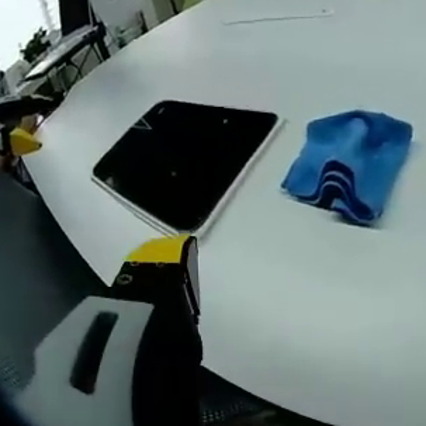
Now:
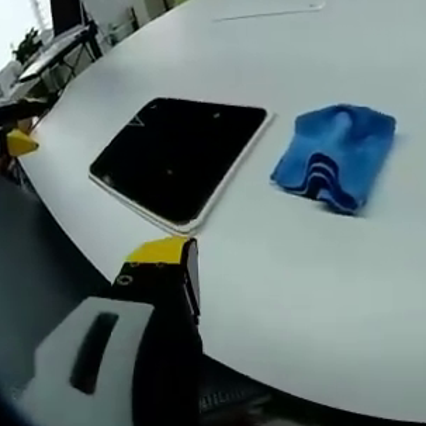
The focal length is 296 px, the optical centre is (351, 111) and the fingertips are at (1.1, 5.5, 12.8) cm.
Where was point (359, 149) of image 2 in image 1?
[375, 157]
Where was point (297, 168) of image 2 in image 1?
[309, 175]
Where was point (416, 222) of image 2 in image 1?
out of view
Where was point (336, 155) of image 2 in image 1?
[352, 163]
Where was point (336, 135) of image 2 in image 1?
[351, 142]
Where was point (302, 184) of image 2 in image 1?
[315, 193]
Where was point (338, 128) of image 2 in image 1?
[353, 135]
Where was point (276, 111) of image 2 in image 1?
[286, 117]
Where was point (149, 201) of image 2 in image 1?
[154, 206]
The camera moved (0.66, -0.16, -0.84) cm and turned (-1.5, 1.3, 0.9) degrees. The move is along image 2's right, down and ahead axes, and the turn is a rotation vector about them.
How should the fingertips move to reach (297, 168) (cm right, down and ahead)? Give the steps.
Same point in image 1: (309, 175)
Lens distortion: small
With the camera's turn undone = (309, 175) rotated by (1.5, -1.3, -0.9) degrees = (303, 168)
Disparity in x = 303 - 297 = 6 px, too small to triangulate
Depth ≈ 23.4 cm
Right of the camera ≈ -4.4 cm
Down from the camera ≈ 4.6 cm
Offset = (right, down, depth) - fingertips = (-4.4, 4.6, 23.4) - (1.1, 5.5, 12.8) = (-5.5, -0.9, 10.6) cm
Between the fingers? no
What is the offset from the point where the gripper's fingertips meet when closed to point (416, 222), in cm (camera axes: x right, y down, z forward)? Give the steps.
Same point in image 1: out of view, so can't triangulate
Depth ≈ 19.6 cm
Right of the camera ≈ 4.6 cm
Down from the camera ≈ 7.9 cm
Offset = (right, down, depth) - fingertips = (4.6, 7.9, 19.6) - (1.1, 5.5, 12.8) = (3.5, 2.4, 6.8) cm
Between the fingers? no
